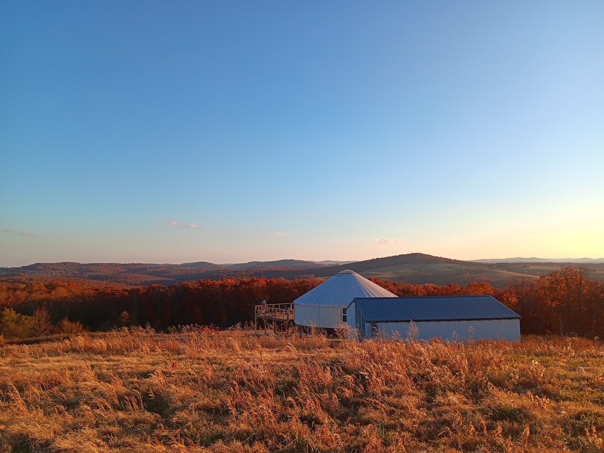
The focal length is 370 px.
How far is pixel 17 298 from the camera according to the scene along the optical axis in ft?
136

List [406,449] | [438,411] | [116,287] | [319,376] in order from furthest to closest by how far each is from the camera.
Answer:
[116,287] → [319,376] → [438,411] → [406,449]

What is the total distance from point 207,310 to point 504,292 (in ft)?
112

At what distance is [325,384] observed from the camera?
5.33 m

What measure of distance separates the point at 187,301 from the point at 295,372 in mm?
44052

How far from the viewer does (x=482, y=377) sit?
17.9ft

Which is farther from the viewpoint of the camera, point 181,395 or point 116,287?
point 116,287

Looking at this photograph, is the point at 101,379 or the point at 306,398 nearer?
the point at 306,398

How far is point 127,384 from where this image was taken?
588cm

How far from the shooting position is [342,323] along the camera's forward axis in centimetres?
2145

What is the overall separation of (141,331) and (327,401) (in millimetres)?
12035

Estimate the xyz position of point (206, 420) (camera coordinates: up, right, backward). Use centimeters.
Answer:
(-241, -119, -462)

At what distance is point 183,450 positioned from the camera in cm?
385

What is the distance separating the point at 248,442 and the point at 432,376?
2820 millimetres

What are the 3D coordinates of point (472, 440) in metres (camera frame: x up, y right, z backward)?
(-2.27, 1.81, -3.93)

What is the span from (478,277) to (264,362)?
7832 centimetres

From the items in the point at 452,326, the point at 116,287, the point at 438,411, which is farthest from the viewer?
the point at 116,287

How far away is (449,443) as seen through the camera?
3898 mm

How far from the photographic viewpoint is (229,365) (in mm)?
6605

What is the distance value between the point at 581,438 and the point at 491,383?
142 cm

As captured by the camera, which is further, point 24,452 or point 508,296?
point 508,296

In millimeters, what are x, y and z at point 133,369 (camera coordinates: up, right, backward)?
(-2573, -3025, -6656)

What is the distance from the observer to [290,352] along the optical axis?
26.0 ft
